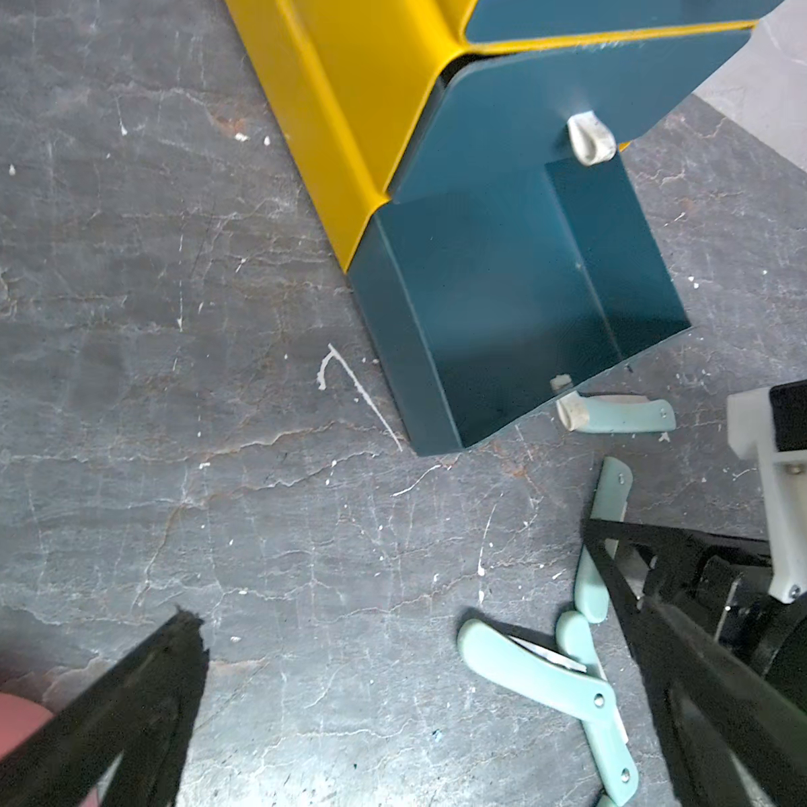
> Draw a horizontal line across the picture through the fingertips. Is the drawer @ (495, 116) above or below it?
above
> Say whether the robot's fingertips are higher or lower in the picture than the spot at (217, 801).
higher
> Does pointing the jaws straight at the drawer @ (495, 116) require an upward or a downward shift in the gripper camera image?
up
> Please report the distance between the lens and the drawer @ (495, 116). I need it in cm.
16.9 cm
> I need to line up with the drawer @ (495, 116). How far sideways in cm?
right: 2.6 cm
